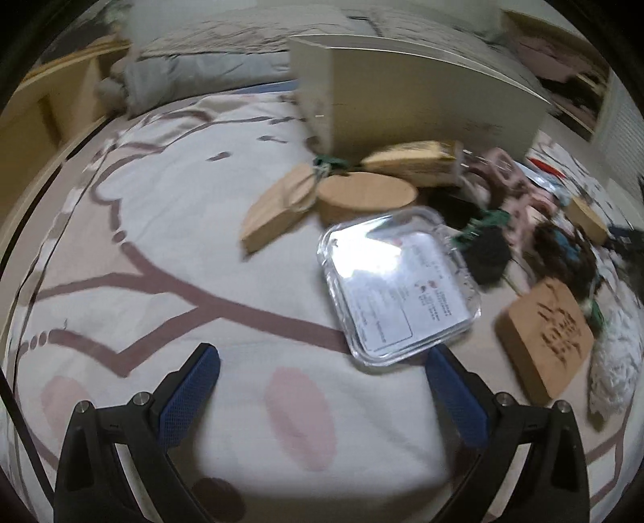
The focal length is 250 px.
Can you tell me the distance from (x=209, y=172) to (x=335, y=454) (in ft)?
0.773

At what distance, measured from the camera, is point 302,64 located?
204 millimetres

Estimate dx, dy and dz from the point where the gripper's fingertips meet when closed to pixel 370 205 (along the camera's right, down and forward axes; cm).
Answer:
(3.2, -7.9, 1.8)

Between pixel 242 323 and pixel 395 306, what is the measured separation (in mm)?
74

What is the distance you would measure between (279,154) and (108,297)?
19.5 cm

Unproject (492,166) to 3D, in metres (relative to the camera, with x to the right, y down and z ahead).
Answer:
(0.125, -0.079, 0.133)

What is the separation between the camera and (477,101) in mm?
159

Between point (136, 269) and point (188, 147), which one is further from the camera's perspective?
point (188, 147)

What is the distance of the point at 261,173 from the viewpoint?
0.200m

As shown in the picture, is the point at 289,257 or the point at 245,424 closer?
the point at 245,424

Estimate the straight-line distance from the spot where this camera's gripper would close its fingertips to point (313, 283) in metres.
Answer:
0.031

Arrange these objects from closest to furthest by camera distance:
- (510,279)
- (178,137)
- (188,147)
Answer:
1. (510,279)
2. (188,147)
3. (178,137)

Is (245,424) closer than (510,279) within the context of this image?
Yes

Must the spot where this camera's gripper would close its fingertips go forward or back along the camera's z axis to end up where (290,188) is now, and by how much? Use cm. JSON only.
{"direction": "forward", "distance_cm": 3.4}

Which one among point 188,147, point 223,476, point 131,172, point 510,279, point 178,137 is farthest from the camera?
point 178,137

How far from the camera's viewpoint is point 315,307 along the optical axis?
124mm

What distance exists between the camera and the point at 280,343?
111mm

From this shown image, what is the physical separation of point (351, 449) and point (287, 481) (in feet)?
0.098

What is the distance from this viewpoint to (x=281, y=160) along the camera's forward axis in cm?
21.4

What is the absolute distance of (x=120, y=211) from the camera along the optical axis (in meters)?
0.163

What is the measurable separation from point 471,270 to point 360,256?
0.238 feet

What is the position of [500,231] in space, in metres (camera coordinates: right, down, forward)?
(0.114, -0.028, 0.124)

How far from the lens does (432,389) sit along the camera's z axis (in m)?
0.095

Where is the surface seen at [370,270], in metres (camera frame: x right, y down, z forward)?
(0.024, -0.003, 0.118)

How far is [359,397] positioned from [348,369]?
0.045 feet

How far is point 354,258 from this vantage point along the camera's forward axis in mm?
121

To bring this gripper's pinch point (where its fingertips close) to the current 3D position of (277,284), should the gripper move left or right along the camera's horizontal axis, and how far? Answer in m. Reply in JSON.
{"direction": "left", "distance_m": 0.022}
